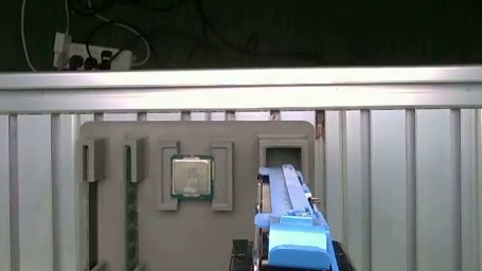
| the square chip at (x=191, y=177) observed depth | 35.5 cm |
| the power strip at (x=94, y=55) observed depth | 121.7 cm |
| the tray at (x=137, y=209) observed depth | 36.4 cm |
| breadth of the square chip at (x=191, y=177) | 3.6 cm |
